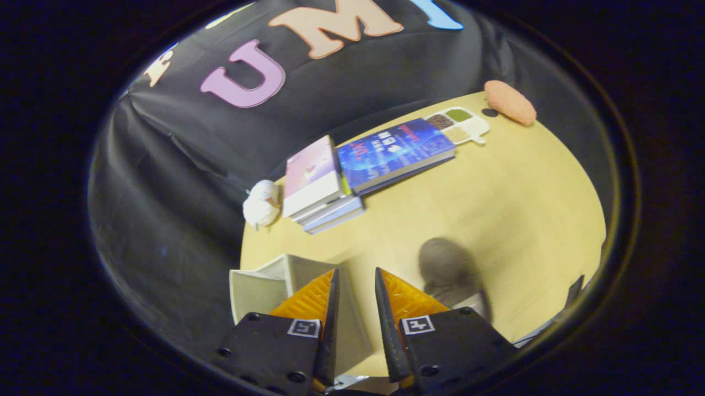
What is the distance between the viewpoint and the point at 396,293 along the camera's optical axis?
10.1 centimetres

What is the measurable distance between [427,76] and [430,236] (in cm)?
64.9

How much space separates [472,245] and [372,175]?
0.848 ft

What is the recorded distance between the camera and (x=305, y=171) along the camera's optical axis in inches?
17.95

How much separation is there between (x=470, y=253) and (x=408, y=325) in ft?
0.899

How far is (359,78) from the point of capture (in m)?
0.480

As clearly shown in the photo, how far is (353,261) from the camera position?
1.211 ft

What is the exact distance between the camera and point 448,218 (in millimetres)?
317

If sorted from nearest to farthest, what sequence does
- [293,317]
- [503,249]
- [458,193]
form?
[293,317]
[503,249]
[458,193]

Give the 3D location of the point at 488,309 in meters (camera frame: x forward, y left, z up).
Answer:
(0.193, -0.227, -0.207)

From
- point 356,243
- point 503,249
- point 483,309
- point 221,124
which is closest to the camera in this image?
point 483,309

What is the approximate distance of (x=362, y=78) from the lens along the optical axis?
1.569 ft

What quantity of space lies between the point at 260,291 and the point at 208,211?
57.4cm

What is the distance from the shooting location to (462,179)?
0.339 meters

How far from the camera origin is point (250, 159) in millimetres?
707

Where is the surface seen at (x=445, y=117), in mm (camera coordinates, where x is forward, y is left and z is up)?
(432, -265, 298)

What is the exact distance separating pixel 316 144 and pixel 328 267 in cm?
40.8

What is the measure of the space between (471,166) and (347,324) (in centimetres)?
44.7

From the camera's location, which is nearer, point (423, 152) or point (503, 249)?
point (503, 249)

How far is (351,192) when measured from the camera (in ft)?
1.294

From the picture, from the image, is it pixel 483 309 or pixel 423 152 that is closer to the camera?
pixel 483 309

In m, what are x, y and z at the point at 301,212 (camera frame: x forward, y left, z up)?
(0.396, 0.127, -0.018)

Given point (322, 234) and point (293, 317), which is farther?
point (322, 234)
